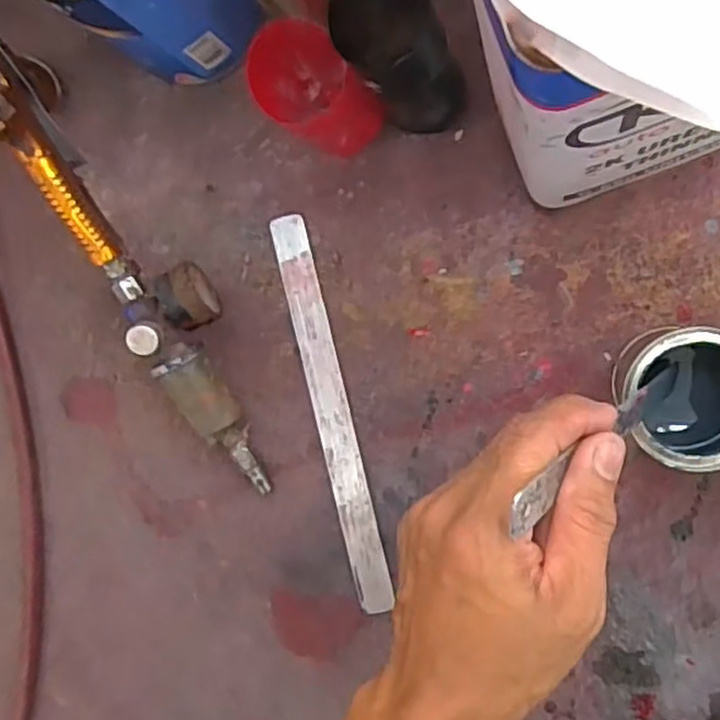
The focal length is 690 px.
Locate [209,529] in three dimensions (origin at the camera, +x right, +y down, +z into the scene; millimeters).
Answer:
(-107, 126, 528)

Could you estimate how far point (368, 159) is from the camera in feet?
1.578

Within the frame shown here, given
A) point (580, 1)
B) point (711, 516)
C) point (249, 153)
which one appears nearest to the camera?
point (580, 1)

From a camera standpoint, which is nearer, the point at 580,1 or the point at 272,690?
the point at 580,1

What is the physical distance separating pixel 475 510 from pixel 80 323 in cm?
39.5

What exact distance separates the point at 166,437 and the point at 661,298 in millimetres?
365

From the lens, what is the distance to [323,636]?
0.500 meters

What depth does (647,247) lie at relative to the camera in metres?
0.432

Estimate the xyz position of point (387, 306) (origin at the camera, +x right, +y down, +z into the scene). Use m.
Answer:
(0.021, -0.037, 0.482)

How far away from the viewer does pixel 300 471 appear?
501 millimetres

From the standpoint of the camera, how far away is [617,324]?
440 mm

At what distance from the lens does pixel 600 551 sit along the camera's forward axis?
246mm

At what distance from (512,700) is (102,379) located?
0.396m

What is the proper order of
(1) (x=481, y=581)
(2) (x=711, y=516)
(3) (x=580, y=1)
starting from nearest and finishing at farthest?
(3) (x=580, y=1), (1) (x=481, y=581), (2) (x=711, y=516)

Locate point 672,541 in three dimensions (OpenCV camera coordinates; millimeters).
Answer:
(209, 122, 433)

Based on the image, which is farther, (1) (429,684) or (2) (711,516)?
(2) (711,516)

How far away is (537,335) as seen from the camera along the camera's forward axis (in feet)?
1.489

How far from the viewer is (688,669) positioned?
1.419ft

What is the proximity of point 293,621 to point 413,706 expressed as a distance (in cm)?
26.7

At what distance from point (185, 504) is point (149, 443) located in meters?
0.052

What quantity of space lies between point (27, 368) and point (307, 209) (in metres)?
0.244

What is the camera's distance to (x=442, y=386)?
18.66 inches

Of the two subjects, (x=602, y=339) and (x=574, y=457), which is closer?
(x=574, y=457)
